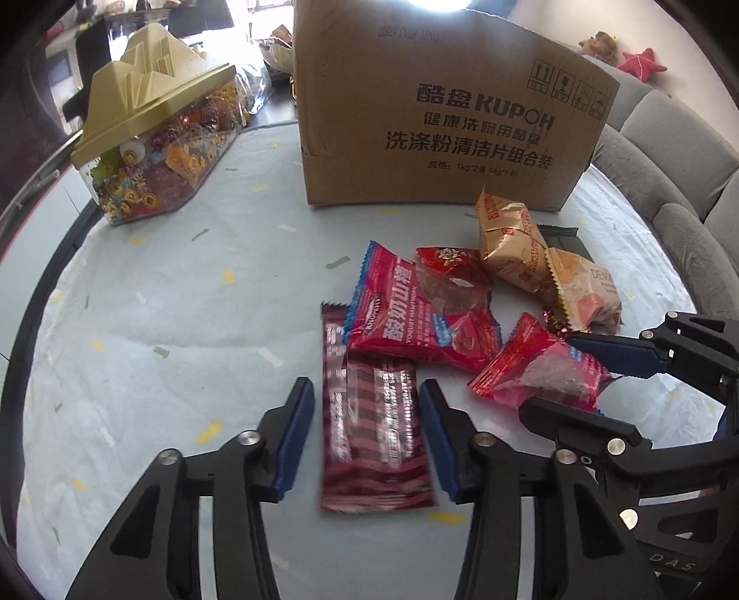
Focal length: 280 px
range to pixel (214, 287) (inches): 6.1
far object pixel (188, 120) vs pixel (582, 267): pixel (188, 120)
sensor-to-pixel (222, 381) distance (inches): 4.9
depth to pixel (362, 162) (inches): 6.4
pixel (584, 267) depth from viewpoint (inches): 4.8
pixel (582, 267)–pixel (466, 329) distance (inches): 3.1
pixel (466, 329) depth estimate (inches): 5.0
